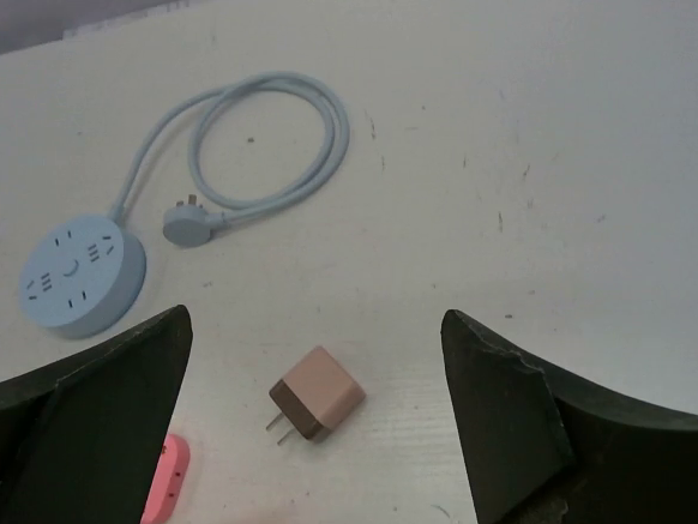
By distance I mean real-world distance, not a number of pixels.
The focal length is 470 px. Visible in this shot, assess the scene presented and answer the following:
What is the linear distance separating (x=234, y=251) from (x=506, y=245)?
20.5 centimetres

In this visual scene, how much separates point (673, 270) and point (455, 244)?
0.132 meters

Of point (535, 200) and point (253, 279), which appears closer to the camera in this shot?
point (535, 200)

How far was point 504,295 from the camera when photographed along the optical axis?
30.8 centimetres

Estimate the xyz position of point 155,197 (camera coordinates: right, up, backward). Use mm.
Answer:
(-176, 59, -421)

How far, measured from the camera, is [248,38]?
487mm

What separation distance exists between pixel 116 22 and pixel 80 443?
640 mm

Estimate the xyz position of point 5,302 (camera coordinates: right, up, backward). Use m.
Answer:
(-0.310, -0.037, -0.410)

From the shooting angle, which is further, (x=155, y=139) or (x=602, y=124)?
(x=155, y=139)

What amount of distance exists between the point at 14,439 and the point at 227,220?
316 mm

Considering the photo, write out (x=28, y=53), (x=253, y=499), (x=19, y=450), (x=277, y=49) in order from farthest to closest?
(x=28, y=53), (x=277, y=49), (x=253, y=499), (x=19, y=450)

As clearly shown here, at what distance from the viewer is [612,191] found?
322mm

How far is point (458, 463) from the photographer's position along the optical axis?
271mm

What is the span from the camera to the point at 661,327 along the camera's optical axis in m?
0.278

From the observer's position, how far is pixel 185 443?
31.2cm

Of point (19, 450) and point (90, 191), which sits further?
point (90, 191)

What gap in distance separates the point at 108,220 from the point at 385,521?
31.0cm

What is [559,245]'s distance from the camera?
31.4 centimetres

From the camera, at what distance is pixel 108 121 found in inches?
19.06

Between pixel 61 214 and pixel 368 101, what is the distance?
30.9 cm

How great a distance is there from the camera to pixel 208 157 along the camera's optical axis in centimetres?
42.7

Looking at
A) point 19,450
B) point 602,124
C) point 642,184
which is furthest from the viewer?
point 602,124

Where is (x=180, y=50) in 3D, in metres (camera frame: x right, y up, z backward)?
(-0.184, 0.231, -0.508)
